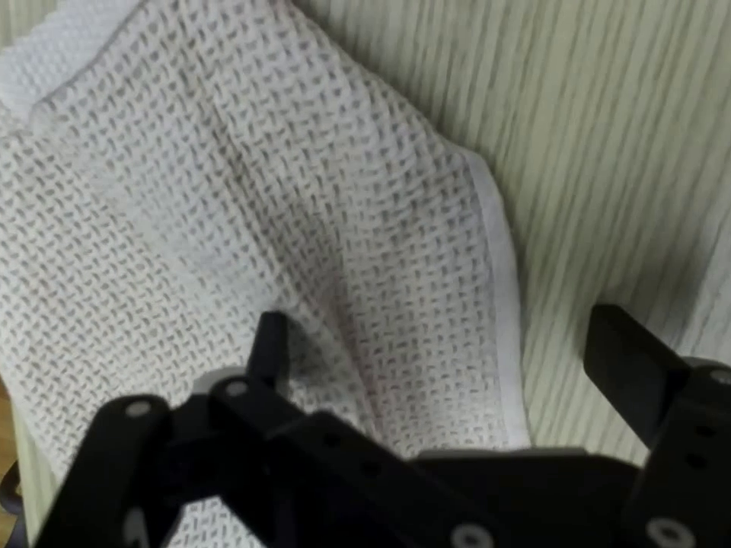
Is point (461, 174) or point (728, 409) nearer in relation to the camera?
point (728, 409)

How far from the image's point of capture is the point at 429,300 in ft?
0.518

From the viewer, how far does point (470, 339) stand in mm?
161

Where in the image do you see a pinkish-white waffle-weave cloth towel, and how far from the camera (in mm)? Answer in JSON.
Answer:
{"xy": [207, 198], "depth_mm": 143}

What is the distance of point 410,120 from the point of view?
5.41 inches

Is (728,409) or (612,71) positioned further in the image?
(612,71)

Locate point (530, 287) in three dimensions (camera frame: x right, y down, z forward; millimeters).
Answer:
(47, 4, 164)

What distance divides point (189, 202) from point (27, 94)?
0.058 metres

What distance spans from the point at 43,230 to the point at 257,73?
9.0 cm

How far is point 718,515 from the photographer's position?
75 mm

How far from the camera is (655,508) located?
0.249 ft

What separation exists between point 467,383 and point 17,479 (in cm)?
80.7

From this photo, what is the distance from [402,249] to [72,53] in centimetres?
10.3

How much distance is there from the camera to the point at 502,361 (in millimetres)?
167

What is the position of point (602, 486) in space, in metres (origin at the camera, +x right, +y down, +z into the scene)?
(0.037, 0.033, 0.089)

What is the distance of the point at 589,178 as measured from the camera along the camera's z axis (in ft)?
0.495

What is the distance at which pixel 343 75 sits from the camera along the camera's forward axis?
13.3 centimetres
